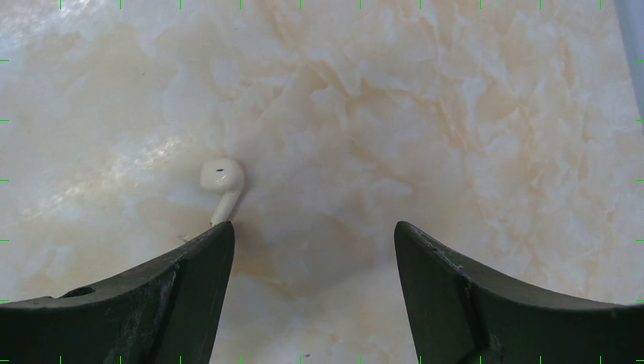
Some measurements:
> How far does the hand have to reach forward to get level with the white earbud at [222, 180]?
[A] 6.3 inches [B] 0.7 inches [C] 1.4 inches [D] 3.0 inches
B
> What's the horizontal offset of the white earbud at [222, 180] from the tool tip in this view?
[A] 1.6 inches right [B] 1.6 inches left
B
